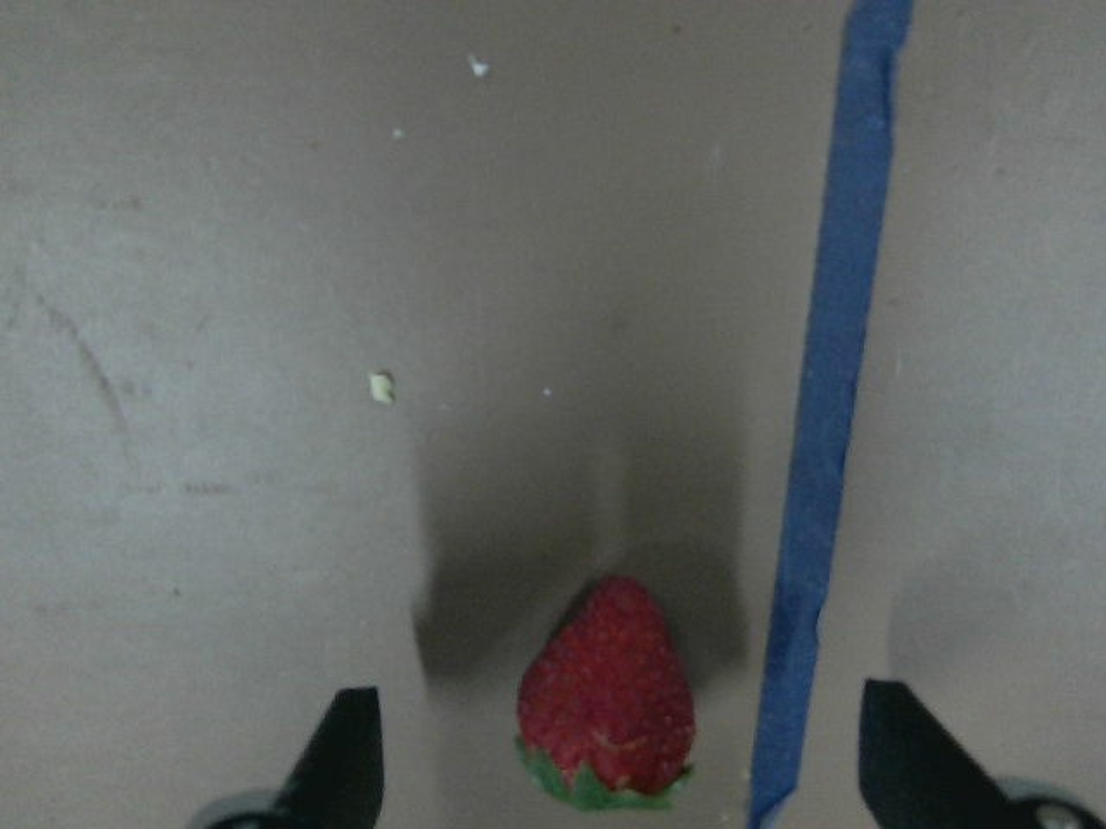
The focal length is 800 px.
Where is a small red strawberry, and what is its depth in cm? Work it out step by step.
Pixel: (605, 698)
Endpoints: (521, 692), (690, 692)
Size in the image = 690 - 521 = 169 px
Actual size ≈ 2.8 cm
Depth = focal length × actual size / size in the image = 800 × 2.8 / 169 = 13.3 cm
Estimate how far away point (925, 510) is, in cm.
14.1
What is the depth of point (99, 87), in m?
0.119
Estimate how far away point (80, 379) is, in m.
0.133
